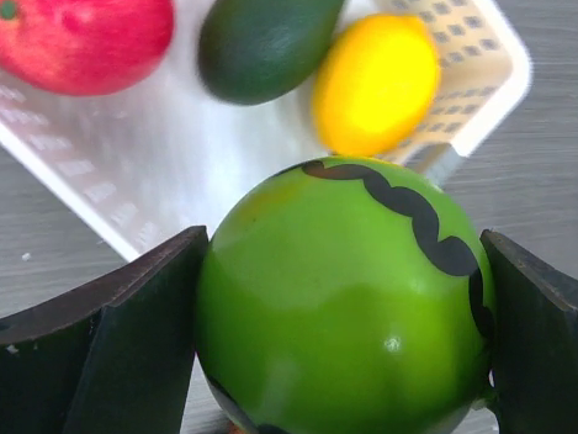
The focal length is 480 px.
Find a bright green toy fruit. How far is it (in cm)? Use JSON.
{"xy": [345, 297], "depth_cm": 9.7}
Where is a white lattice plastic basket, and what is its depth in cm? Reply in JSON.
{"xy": [152, 159], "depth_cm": 27.1}
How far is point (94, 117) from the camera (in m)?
0.26
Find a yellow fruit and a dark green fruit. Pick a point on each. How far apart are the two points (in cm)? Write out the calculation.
Yellow fruit: at (376, 84), depth ≈ 25.1 cm
Dark green fruit: at (266, 32), depth ≈ 23.6 cm
Offset in the image plane ≈ 5.9 cm
Depth offset = 25.1 - 23.6 = 1.5 cm
Distance = √(offset in the image plane² + depth offset²) = √(5.9² + 1.5²) = 6.1 cm
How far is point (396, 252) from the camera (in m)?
0.10
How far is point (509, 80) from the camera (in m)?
0.25
